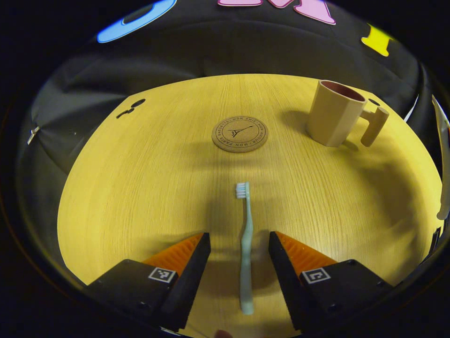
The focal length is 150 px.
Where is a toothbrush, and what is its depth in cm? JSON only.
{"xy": [242, 188], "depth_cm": 17.2}
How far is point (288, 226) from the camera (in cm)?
14.8
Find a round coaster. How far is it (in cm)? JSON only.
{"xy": [240, 133], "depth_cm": 23.5}
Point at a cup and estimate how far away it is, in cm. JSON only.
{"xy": [338, 102], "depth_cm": 13.8}
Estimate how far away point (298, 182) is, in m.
0.18
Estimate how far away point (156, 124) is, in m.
0.27
